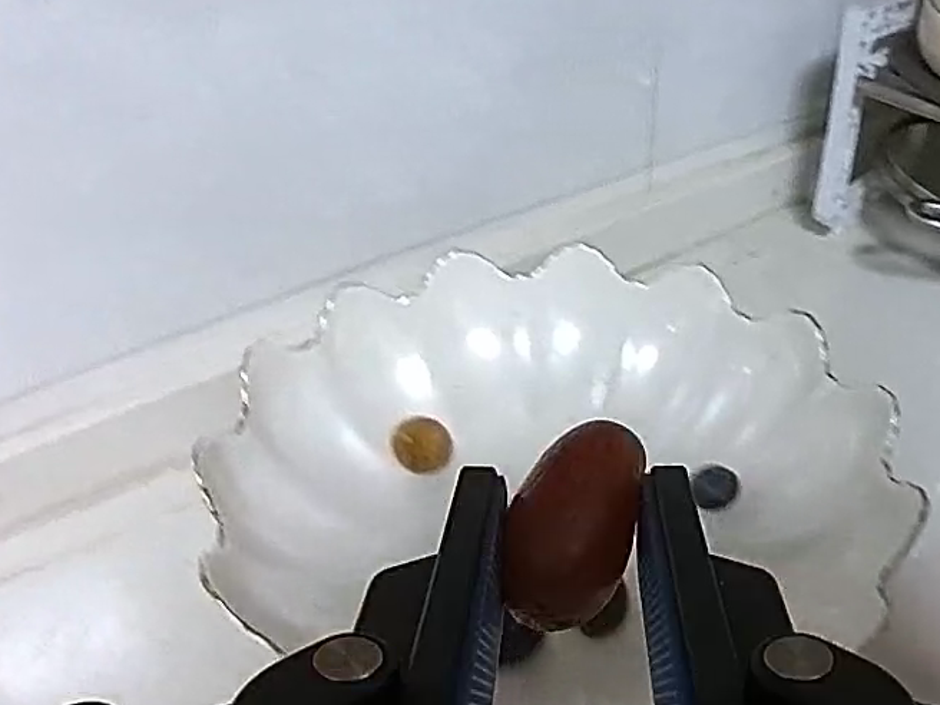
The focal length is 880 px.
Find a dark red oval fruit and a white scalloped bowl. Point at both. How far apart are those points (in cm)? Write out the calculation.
Dark red oval fruit: at (569, 552), depth ~ 11.0 cm
White scalloped bowl: at (765, 397), depth ~ 40.0 cm
Difference in the image plane ~ 9.4 cm
Depth difference = 40.0 - 11.0 = 29.0 cm
Distance = sqrt(difference in the image plane**2 + depth difference**2) = sqrt(9.4**2 + 29.0**2) = 30.5 cm
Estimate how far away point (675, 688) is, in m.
0.081
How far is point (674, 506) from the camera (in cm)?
11.1
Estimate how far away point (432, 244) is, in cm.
47.3
